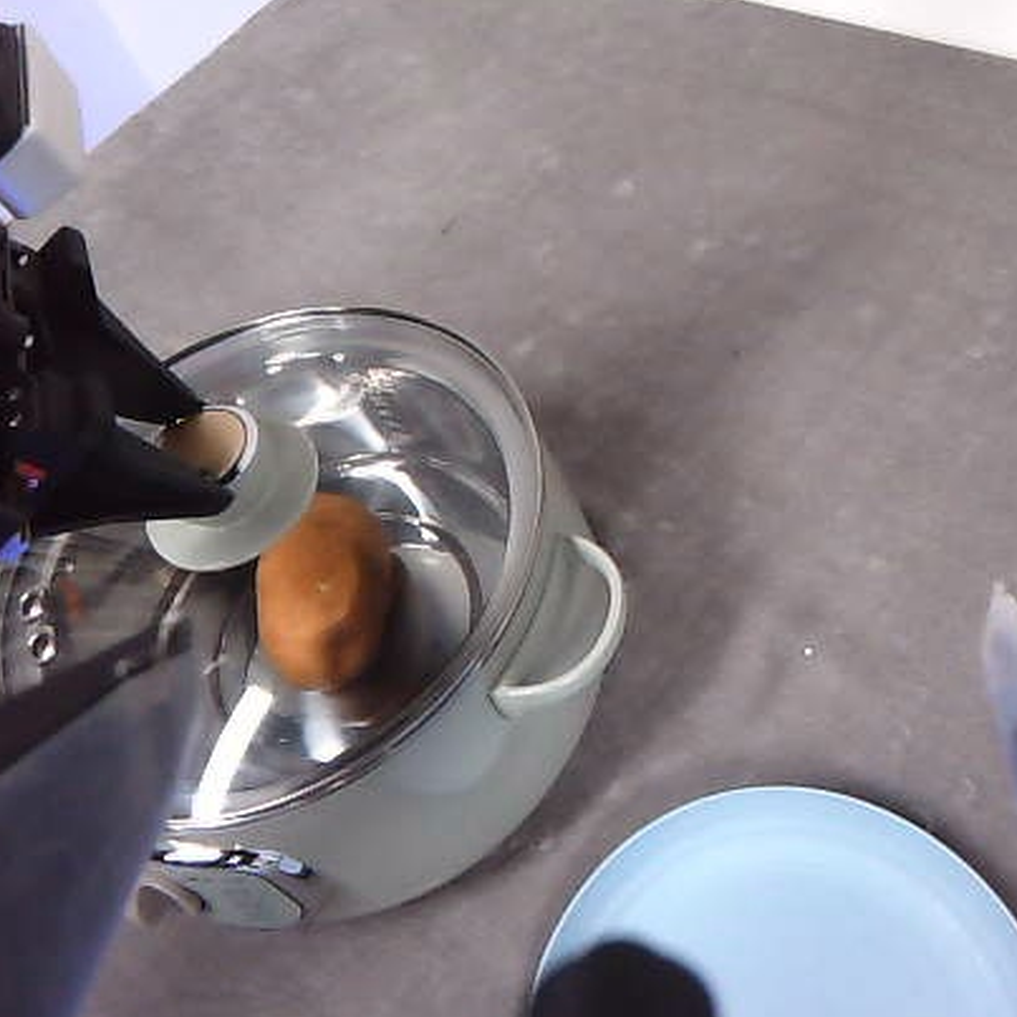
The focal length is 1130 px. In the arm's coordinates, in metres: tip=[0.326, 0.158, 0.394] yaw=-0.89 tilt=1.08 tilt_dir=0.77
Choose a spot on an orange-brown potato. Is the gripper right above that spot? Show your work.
Orange-brown potato: pixel (326, 591)
Spot straight below the gripper: below the image
Error right in the image: about -0.159 m
Error up in the image: about 0.190 m
Image right, in the arm's axes = (cos(yaw), sin(yaw)) = (cos(-0.89), sin(-0.89)) = (0.629, -0.777)
Image up, in the arm's axes = (-sin(yaw), cos(yaw)) = (0.777, 0.629)
Move = error right * image right + error up * image up = -0.159 * (0.629, -0.777) + 0.190 * (0.777, 0.629) = (0.048, 0.243) m
Target = tip + move = (0.326, 0.158) + (0.048, 0.243) = (0.374, 0.401) m
Length of the move = sqrt(0.048^2 + 0.243^2) = 0.248 m
Lined up (within 0.02 m)? 0.248 >= 0.02, so no
